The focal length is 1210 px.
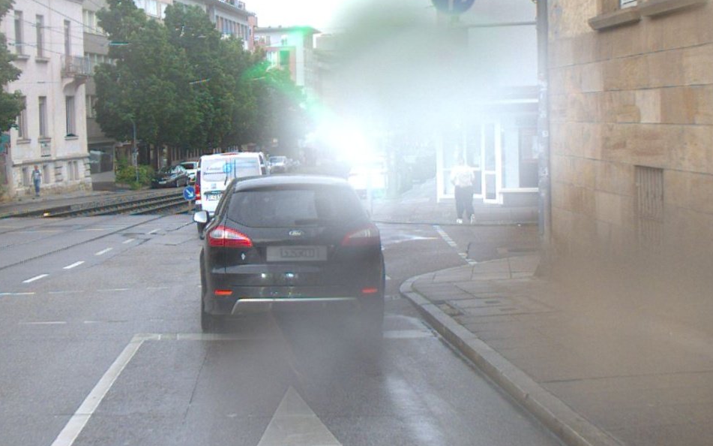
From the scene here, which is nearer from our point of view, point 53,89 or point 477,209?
point 477,209

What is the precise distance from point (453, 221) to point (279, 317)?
19.1m

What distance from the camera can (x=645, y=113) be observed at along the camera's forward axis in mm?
11655

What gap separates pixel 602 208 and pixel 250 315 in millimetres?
4445

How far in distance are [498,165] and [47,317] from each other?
66.3ft

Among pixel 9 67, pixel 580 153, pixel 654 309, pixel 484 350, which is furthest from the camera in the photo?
pixel 9 67

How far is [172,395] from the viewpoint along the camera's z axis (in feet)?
27.6

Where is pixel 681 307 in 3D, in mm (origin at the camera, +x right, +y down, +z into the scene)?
(2864, 704, 10908)

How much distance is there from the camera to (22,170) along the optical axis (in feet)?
207

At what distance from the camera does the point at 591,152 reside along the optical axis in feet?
44.8

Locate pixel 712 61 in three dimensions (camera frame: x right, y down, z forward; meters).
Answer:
(2.86, -1.24, 9.92)

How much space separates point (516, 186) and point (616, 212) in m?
19.3

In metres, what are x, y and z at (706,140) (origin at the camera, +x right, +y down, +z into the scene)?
(2.87, -0.65, 10.14)

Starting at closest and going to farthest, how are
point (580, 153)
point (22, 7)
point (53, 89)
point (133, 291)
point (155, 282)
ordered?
point (580, 153) → point (133, 291) → point (155, 282) → point (22, 7) → point (53, 89)

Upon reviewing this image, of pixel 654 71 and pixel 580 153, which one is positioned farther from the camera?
pixel 580 153

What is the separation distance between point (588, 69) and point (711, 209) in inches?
145

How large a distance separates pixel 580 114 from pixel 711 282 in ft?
13.9

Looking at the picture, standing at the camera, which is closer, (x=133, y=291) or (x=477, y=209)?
(x=133, y=291)

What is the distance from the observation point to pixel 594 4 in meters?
13.3

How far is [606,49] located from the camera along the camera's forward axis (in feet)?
41.7

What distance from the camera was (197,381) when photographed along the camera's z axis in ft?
29.6

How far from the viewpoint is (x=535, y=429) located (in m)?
7.32

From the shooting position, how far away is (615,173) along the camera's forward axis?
41.5 feet
